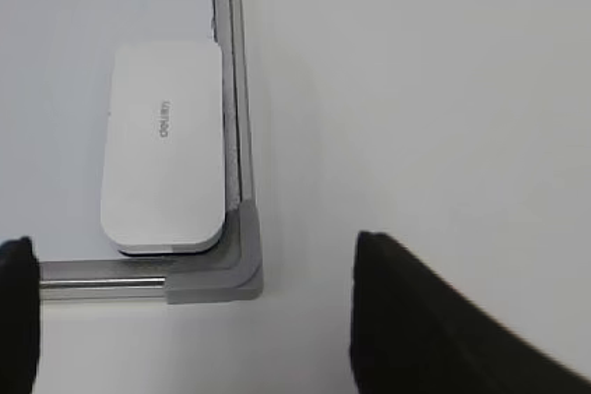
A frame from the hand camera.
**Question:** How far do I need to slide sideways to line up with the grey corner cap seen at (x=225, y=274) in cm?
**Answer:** Right: 1.9 cm.

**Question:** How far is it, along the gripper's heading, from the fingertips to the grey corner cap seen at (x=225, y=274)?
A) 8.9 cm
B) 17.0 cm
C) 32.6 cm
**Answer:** B) 17.0 cm

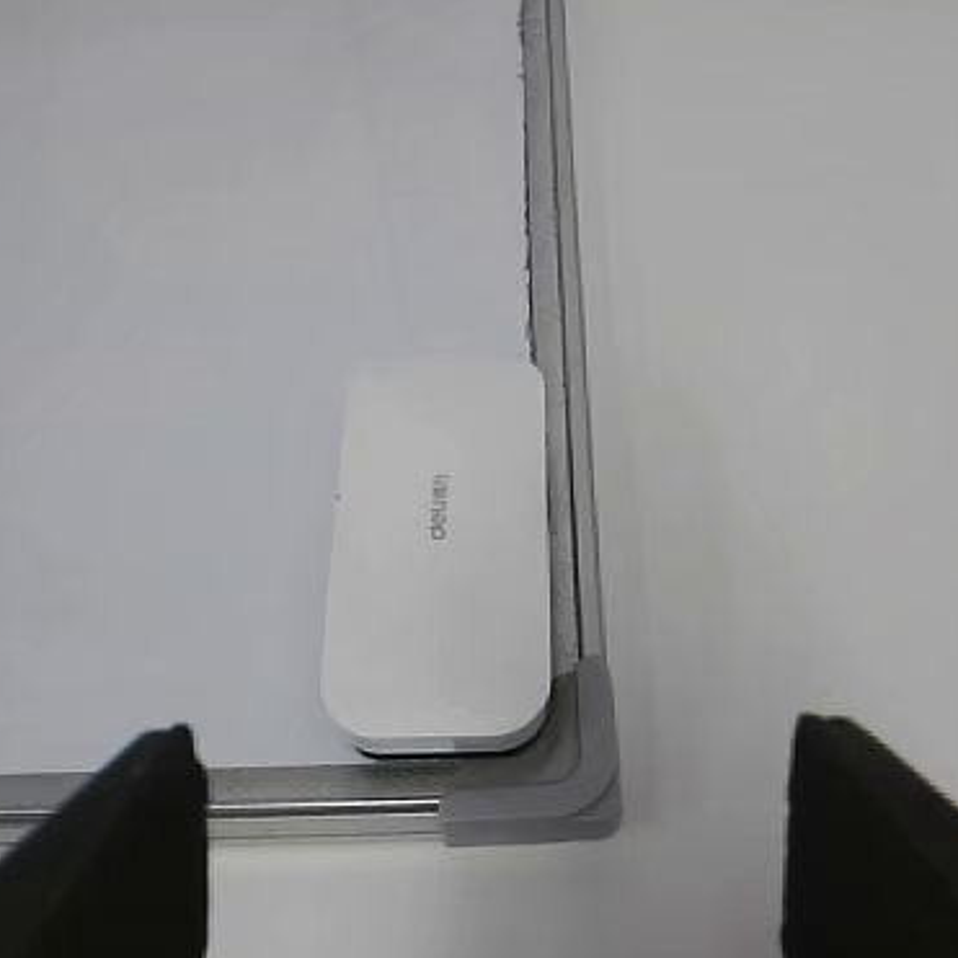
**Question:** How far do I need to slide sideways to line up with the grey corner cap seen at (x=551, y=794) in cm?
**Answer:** Right: 1.9 cm.

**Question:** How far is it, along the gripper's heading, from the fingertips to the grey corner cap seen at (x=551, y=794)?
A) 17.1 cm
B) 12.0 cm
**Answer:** A) 17.1 cm

